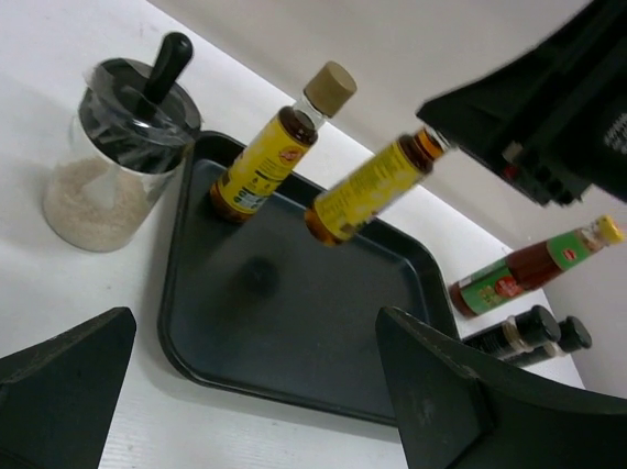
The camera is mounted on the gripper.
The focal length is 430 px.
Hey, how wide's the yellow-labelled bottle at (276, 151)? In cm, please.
About 3.5 cm.
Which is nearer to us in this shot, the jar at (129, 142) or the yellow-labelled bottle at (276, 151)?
The jar.
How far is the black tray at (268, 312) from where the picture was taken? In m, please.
About 0.356 m.
